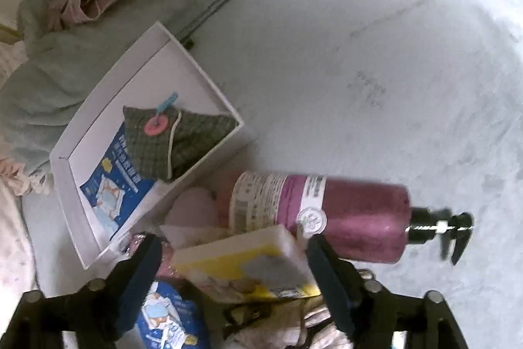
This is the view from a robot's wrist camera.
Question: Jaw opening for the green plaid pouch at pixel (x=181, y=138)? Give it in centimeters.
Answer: 6.2

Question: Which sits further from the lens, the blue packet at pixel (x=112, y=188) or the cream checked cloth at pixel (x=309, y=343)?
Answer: blue packet

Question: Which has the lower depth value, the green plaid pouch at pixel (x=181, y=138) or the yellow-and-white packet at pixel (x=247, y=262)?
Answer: yellow-and-white packet

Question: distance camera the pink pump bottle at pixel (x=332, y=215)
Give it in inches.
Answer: 5.2

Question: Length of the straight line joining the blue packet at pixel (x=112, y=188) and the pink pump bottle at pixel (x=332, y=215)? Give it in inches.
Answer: 10.3

